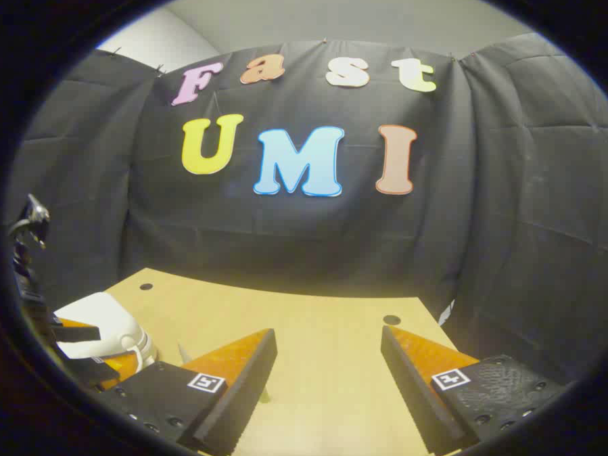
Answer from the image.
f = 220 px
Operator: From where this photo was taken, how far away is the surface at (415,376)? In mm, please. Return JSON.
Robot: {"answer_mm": 70}
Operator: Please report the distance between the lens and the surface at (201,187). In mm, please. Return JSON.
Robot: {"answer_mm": 899}
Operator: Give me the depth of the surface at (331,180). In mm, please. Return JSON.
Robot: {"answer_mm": 797}
